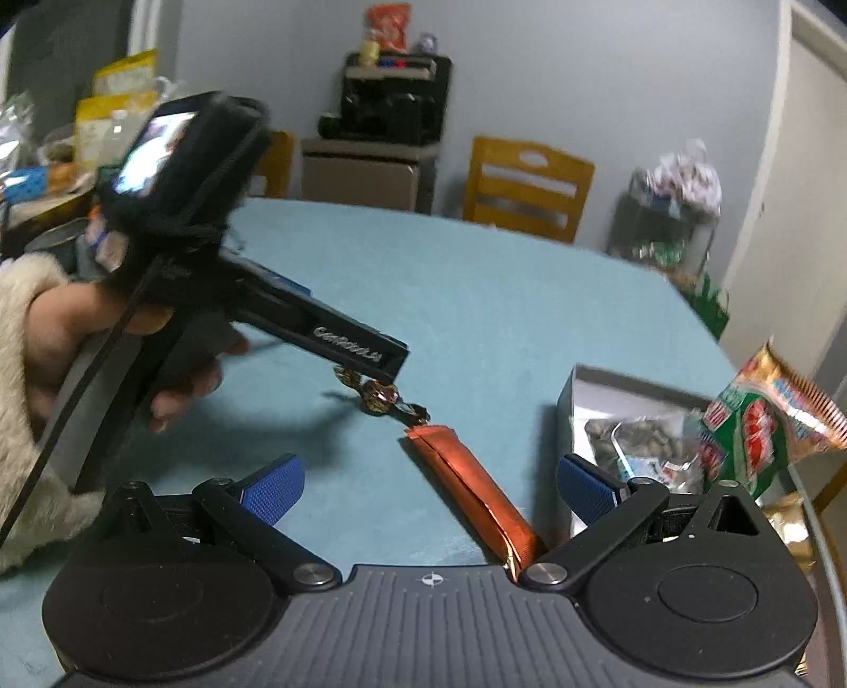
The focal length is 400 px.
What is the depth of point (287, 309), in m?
0.149
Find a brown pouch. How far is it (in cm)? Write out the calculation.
Position in the image: (483, 503)
Edge pixels: (459, 506), (493, 480)
Span in the image = √((493 - 459)² + (506 - 480)²) = 43 px
True span ≈ 2.3 cm
Distance from the camera = focal length · true span / span in the image = 400 · 2.3 / 43 = 21.4 cm
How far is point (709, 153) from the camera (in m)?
1.087
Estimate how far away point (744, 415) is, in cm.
18.8
